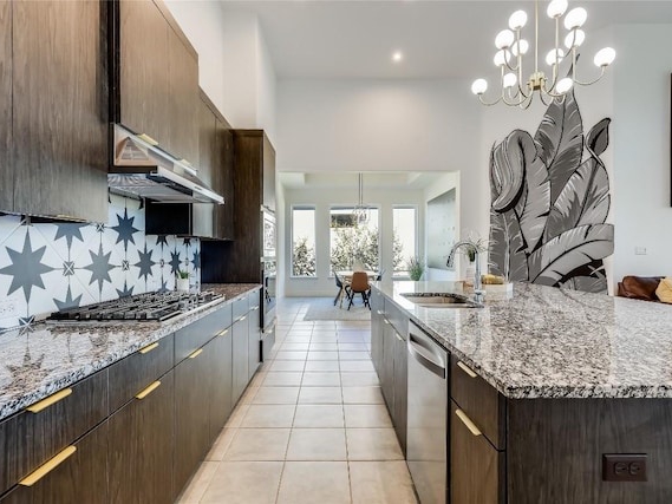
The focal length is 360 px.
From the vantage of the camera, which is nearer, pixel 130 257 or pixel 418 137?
pixel 130 257

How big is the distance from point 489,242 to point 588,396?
5284 millimetres

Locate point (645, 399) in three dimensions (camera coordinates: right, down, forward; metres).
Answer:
(0.75, 0.36, 0.86)

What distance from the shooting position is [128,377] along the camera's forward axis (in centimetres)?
125

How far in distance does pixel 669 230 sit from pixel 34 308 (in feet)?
20.2

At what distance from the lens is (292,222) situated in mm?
9736

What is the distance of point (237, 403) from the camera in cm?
289

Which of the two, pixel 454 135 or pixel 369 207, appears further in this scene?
pixel 369 207

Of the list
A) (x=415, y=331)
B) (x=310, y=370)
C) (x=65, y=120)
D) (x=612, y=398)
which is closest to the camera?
(x=612, y=398)

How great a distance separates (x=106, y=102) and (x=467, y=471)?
198cm

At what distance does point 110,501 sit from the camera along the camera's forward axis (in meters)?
1.15

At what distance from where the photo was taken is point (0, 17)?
1.03 meters

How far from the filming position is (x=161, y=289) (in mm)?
2728

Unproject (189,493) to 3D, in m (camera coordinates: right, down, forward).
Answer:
(-0.76, 1.26, 1.85)

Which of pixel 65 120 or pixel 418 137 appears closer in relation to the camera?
pixel 65 120

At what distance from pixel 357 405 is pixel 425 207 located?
7.56 m

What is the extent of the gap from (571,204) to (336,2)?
389cm

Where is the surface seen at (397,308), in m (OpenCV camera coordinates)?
(0.38, 0.35, 2.21)

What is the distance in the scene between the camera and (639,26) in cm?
445

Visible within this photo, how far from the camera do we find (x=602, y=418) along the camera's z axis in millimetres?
863

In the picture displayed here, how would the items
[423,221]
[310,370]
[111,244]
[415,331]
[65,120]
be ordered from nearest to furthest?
[65,120] → [415,331] → [111,244] → [310,370] → [423,221]

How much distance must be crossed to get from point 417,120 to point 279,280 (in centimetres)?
491

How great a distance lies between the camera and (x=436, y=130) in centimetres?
580
